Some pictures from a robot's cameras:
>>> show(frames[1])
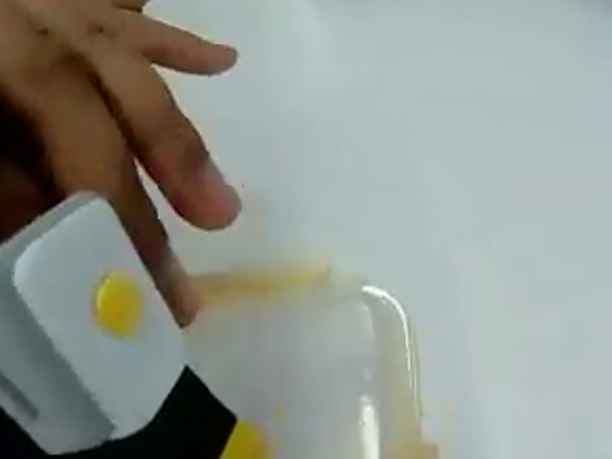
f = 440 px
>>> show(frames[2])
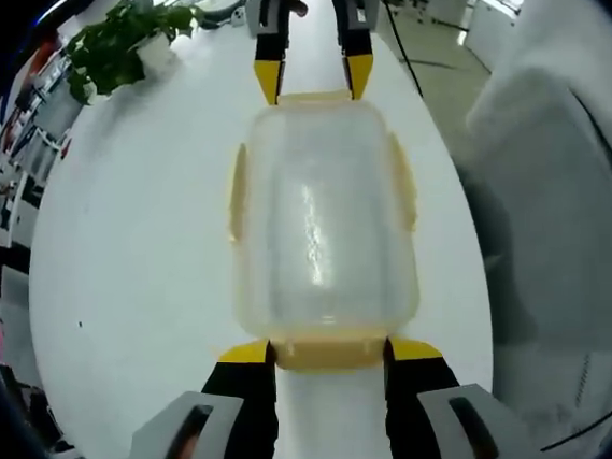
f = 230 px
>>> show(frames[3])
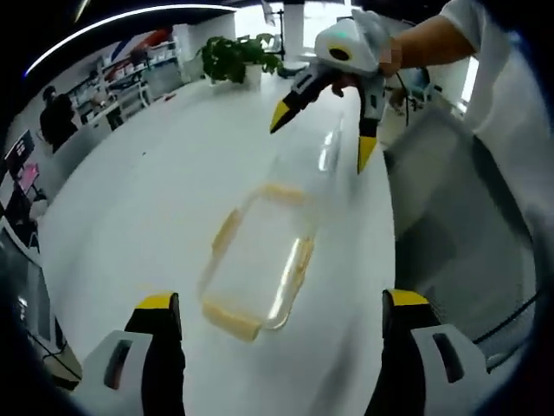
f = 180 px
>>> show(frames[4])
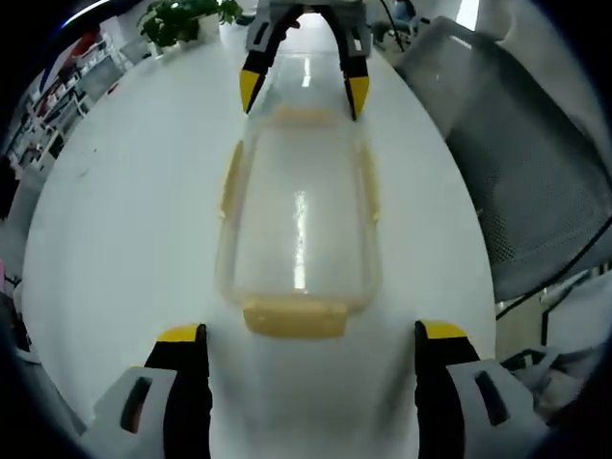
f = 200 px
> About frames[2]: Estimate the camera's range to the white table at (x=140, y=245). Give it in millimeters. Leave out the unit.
241
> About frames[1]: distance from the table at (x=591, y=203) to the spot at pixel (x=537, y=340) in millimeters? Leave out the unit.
98
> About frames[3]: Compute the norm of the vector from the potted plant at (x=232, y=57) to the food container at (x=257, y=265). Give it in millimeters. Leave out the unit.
770
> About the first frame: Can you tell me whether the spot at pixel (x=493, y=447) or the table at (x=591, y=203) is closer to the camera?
spot at pixel (x=493, y=447)
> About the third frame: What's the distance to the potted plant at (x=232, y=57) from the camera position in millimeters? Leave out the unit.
536
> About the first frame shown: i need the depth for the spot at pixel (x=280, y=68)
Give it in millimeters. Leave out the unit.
342
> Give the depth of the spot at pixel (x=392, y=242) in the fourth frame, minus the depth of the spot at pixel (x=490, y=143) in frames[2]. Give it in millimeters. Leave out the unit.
-37
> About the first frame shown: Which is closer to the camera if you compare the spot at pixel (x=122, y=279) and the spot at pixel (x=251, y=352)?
spot at pixel (x=122, y=279)
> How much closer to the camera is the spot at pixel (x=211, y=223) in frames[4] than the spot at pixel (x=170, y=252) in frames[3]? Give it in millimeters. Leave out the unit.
68
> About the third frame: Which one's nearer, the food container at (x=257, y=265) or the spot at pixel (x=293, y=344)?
spot at pixel (x=293, y=344)
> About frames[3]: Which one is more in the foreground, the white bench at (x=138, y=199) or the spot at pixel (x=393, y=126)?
white bench at (x=138, y=199)
